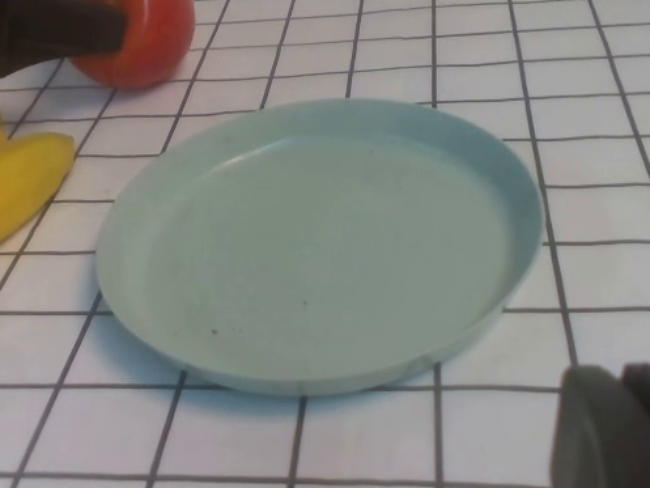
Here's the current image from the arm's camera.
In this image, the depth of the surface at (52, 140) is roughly 40.8 cm.
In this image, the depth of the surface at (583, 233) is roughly 34.8 cm.
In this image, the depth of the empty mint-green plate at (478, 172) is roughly 37.6 cm.
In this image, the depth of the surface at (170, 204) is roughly 38.2 cm.
